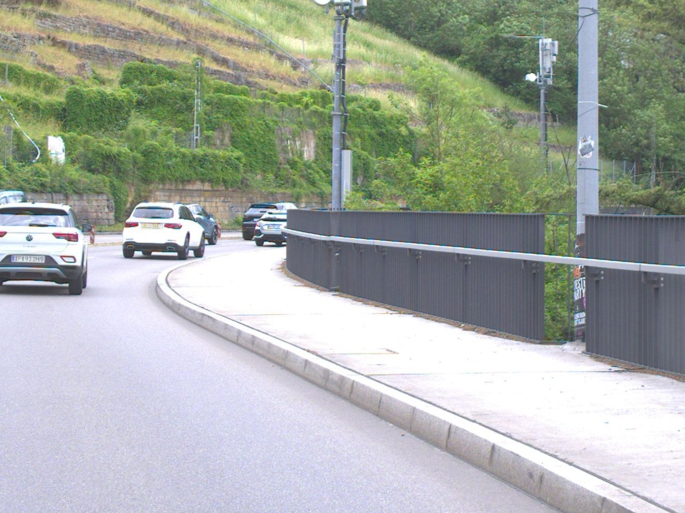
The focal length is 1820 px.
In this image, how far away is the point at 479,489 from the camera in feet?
32.7

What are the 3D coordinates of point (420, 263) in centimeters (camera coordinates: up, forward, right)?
(-9, 2388, 103)

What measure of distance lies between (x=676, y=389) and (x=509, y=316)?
620 cm

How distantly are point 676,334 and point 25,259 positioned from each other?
16.7m

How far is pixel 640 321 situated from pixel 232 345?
5432 mm

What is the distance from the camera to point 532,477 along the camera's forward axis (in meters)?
9.90

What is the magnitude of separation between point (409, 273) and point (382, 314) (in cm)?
183

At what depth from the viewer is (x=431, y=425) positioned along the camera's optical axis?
483 inches

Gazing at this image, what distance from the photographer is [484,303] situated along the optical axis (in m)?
20.9

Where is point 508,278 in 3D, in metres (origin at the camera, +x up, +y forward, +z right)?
(-0.24, 19.82, 1.81)

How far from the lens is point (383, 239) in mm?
25451

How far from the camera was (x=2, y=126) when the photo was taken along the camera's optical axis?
255 feet

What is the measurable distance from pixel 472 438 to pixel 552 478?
1.68 m

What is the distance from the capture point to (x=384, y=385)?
14.1 meters

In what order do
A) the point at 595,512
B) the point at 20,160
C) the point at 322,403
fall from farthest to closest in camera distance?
the point at 20,160 > the point at 322,403 > the point at 595,512

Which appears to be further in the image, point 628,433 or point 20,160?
point 20,160

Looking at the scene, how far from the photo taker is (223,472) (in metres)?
10.7

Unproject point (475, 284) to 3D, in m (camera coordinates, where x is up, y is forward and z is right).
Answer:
(-0.32, 21.15, 1.54)

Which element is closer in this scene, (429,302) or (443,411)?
(443,411)

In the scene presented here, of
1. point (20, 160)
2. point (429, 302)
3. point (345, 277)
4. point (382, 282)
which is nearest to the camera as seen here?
point (429, 302)

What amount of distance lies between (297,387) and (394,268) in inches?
397

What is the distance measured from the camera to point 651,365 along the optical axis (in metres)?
15.6

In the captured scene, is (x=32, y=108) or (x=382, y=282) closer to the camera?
(x=382, y=282)
